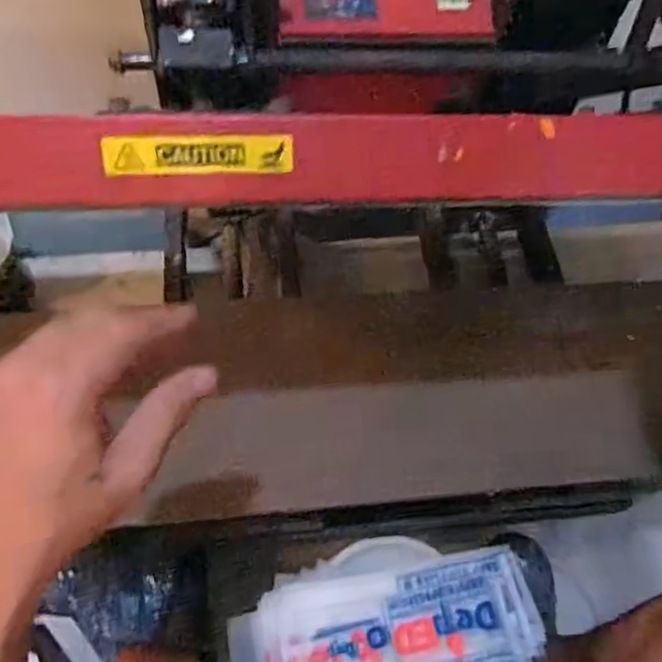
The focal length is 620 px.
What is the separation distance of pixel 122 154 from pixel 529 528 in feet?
3.296

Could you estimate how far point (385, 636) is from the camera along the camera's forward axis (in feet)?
2.304

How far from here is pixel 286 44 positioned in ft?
2.397

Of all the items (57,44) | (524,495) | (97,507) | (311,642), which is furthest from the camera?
(524,495)

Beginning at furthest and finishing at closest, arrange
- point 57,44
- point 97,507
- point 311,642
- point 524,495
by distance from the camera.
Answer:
1. point 524,495
2. point 57,44
3. point 311,642
4. point 97,507

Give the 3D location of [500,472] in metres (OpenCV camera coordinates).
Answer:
(0.292, 0.246, 1.054)

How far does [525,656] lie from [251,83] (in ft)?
2.399

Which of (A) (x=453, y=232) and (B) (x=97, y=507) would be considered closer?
(B) (x=97, y=507)

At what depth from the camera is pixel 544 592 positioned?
3.037 feet

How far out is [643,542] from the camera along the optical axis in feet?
3.770

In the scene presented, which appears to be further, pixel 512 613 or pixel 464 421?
pixel 464 421

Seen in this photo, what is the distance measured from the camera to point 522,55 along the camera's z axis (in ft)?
2.422

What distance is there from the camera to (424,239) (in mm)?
1007

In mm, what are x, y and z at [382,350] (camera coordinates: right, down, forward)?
(86, 34, 1035)

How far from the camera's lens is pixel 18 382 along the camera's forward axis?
0.255 meters

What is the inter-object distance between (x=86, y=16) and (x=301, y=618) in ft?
3.012

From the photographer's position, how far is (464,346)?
1008mm

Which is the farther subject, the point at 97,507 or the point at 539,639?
the point at 539,639

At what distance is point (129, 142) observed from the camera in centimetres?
37.2

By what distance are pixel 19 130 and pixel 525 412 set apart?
84.6 cm

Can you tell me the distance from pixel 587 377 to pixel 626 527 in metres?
0.392

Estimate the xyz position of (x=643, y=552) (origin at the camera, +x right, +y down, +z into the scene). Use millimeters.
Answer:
(594, 421, 1145)

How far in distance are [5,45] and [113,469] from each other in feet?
3.012
